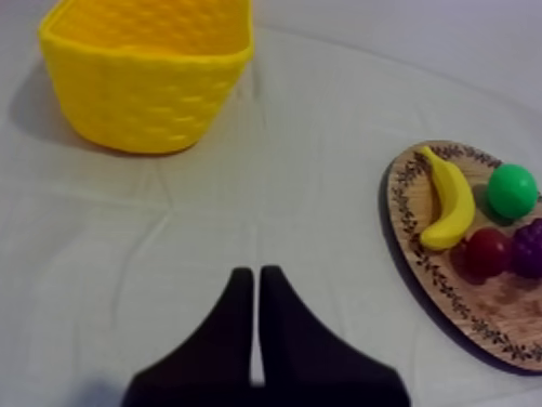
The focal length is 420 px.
Prompt: Tell me how much more distant the board at column 526, row 326 is than pixel column 17, row 337. Measure in cm.
Response: 11.5

Prompt: Is distance camera to the basket at column 148, row 71 smaller than 20 centimetres? Reply YES or NO.
Response: NO

Prompt: What's the distance to pixel column 486, row 78 from the camera position, in cm?
Response: 73.8

Prompt: Less than 100 centimetres between the lens and pixel column 487, row 56? Reply YES or NO.
Response: YES

Prompt: What distance separates pixel column 87, row 125 from the camera, in cm?
Response: 36.4

Prompt: Please tell me the depth of pixel column 401, row 368 as seen from the camera. Measure in cm.
Response: 30.7

